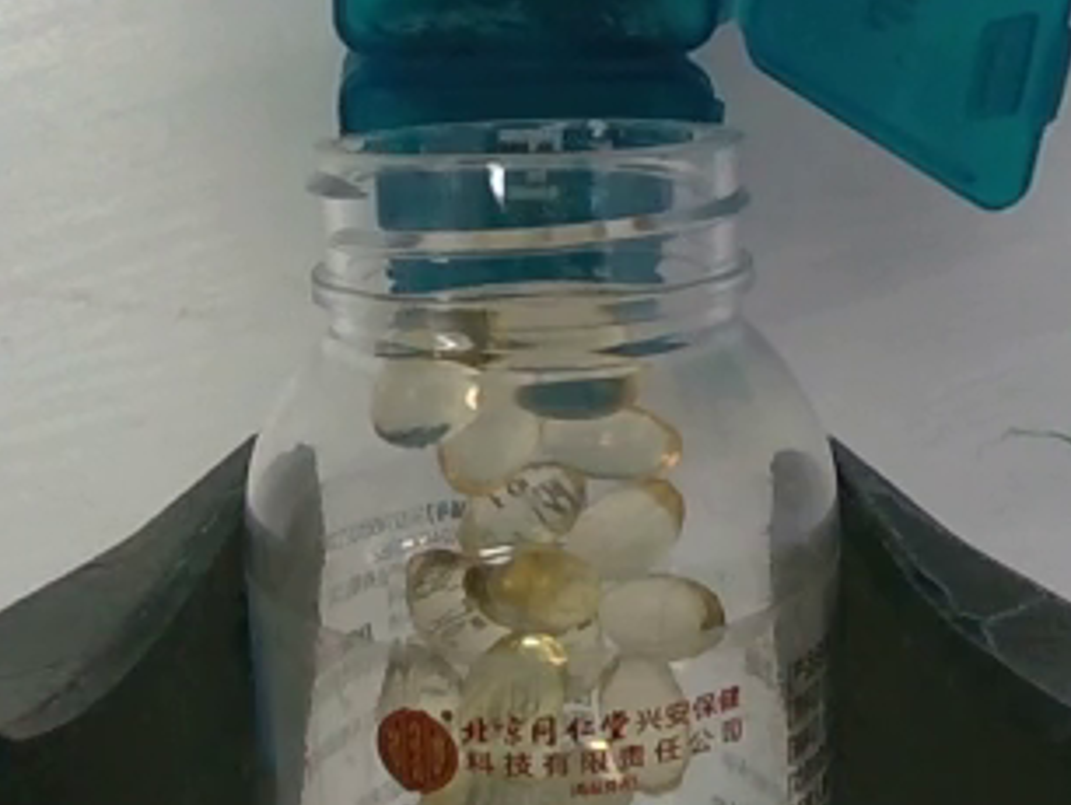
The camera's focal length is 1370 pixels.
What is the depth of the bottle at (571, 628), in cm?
11.1
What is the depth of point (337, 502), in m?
0.107
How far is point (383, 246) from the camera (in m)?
0.109
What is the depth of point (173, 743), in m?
0.092
